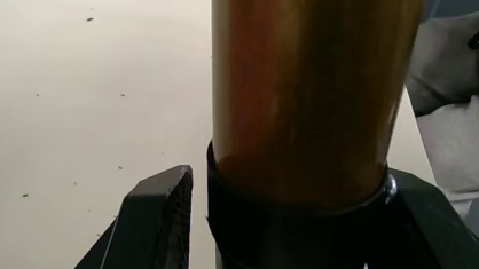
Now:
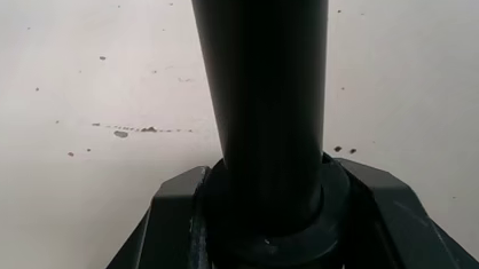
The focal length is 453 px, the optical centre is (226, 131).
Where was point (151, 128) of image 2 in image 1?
hidden
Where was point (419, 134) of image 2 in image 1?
out of view
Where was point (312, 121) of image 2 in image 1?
on the gripper
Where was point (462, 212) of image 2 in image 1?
out of view
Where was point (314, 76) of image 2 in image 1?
on the gripper
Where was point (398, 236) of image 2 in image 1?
on the gripper
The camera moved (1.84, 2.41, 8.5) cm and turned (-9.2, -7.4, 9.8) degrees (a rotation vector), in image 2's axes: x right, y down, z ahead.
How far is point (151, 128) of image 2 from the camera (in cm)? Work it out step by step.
Same point in image 1: hidden, so can't triangulate
Estimated depth ≈ 13.2 cm
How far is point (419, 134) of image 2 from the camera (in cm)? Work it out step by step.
Same point in image 1: out of view, so can't triangulate
Estimated depth ≈ 12.5 cm
